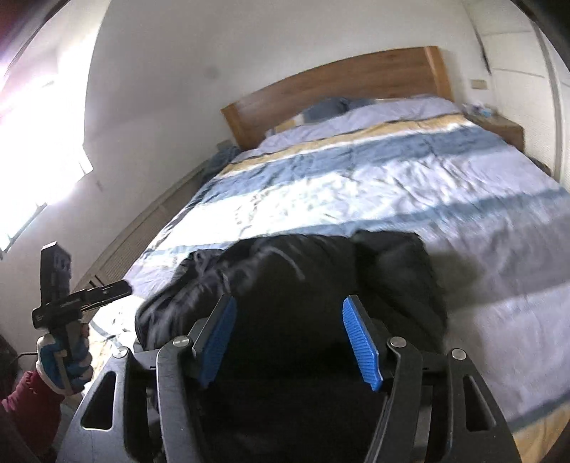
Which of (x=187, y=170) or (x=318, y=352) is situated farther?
(x=187, y=170)

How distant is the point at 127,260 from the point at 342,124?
169.4cm

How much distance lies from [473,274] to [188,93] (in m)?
2.368

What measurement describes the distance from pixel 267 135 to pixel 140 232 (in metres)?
1.250

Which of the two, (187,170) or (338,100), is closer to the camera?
(338,100)

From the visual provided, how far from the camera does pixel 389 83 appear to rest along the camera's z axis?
45.21 inches

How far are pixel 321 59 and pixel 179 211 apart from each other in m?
1.693

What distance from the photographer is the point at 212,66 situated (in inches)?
54.66

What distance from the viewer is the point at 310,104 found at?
1.428 meters

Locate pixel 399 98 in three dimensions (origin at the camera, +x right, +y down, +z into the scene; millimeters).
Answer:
(788, -1036, 1182)

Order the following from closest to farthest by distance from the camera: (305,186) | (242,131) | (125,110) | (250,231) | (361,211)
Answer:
(361,211)
(250,231)
(305,186)
(125,110)
(242,131)

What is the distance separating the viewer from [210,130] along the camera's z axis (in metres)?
1.812

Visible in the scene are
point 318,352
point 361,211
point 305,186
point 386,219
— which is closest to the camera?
point 318,352

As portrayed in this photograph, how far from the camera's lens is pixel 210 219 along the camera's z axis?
84.9 cm

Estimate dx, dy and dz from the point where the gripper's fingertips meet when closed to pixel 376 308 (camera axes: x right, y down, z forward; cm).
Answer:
(9.1, 3.5, 8.6)

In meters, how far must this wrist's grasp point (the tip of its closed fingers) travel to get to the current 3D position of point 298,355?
0.070

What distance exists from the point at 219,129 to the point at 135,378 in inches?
84.37

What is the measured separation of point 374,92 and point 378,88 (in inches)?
1.56

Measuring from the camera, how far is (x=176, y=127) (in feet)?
5.358

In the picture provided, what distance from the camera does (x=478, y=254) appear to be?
0.265 metres

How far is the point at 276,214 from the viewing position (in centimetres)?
65.5

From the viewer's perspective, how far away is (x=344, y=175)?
2.264 ft

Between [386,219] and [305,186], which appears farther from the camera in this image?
[305,186]

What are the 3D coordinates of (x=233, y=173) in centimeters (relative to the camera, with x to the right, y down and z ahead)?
(-36.1, -43.2, 131.5)

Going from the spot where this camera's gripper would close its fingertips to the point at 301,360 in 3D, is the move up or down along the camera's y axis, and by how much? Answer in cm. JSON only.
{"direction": "down", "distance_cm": 6.3}

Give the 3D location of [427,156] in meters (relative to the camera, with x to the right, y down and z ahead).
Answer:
(0.460, -0.286, 0.592)

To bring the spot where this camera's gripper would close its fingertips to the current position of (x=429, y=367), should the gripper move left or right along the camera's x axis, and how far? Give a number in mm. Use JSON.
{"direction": "right", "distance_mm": 51}
